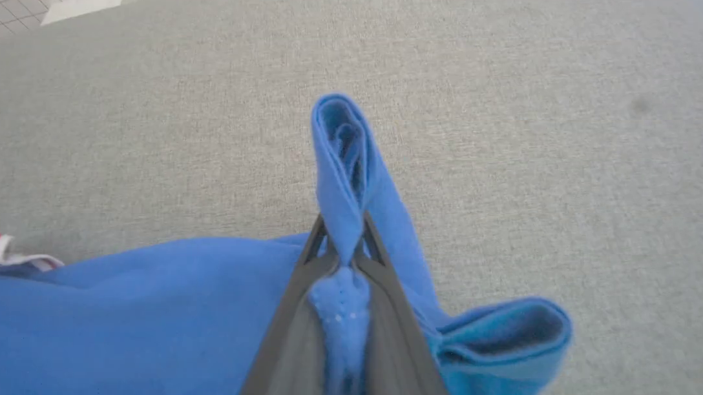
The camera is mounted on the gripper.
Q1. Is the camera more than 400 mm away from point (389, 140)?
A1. no

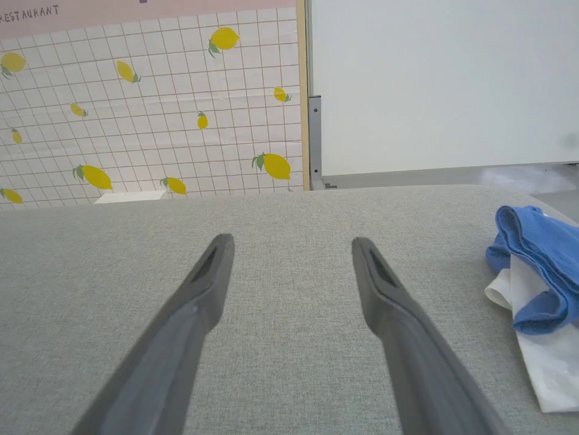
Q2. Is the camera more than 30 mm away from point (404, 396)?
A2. yes

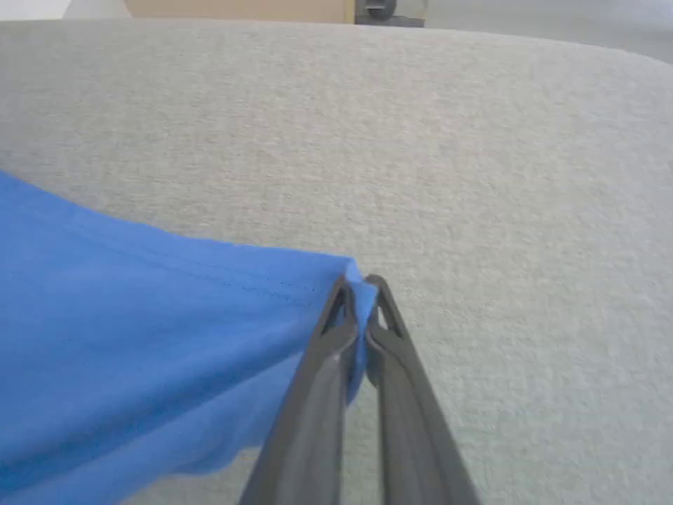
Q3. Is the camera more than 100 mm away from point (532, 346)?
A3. yes

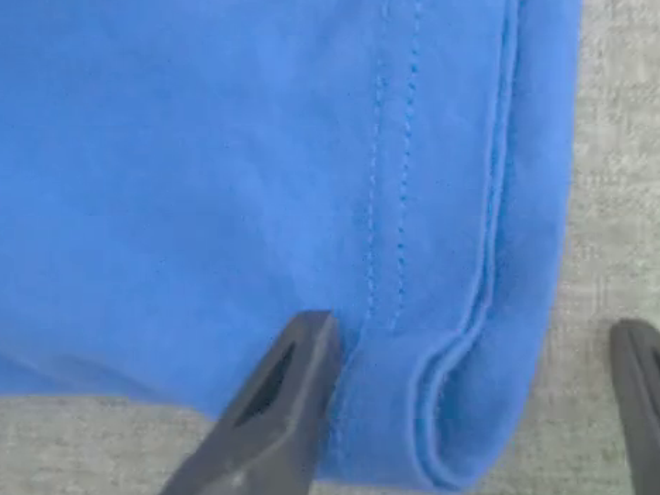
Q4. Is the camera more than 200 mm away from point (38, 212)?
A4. no

